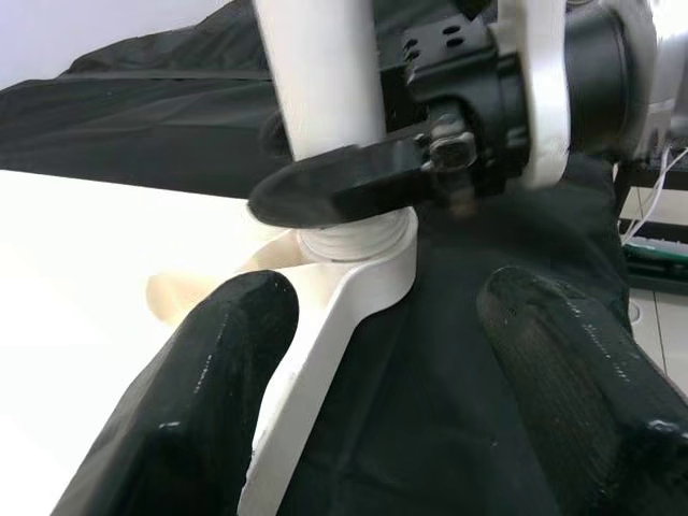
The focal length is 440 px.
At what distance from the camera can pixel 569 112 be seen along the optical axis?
13.7cm

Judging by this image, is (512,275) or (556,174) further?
(556,174)

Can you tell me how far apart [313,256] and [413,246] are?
0.161 ft

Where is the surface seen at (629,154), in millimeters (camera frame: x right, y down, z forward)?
(97, -35, 148)

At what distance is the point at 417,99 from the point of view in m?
0.14

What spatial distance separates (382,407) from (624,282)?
0.14 meters

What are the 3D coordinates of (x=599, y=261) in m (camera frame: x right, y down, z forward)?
(0.136, 0.003, 0.233)

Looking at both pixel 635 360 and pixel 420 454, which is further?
pixel 420 454

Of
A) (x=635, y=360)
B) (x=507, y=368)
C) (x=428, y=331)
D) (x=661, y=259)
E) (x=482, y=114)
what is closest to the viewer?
(x=635, y=360)

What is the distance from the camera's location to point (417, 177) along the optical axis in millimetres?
145

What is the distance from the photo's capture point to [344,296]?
0.632 feet

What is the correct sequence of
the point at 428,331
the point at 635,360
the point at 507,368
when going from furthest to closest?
the point at 428,331 → the point at 507,368 → the point at 635,360

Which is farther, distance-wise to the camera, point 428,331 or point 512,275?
point 428,331

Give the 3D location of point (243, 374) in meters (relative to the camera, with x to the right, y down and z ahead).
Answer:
(-0.017, 0.019, 0.071)

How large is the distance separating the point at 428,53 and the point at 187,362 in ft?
0.41

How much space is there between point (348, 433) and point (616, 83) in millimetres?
163

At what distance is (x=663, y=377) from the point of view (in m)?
0.06

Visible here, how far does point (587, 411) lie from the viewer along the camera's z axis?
6.1 cm

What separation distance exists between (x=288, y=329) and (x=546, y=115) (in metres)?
0.10

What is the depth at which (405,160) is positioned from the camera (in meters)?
0.14

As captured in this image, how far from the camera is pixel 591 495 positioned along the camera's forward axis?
0.06 m

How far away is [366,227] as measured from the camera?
185 mm

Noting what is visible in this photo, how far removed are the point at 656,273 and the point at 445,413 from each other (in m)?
1.02
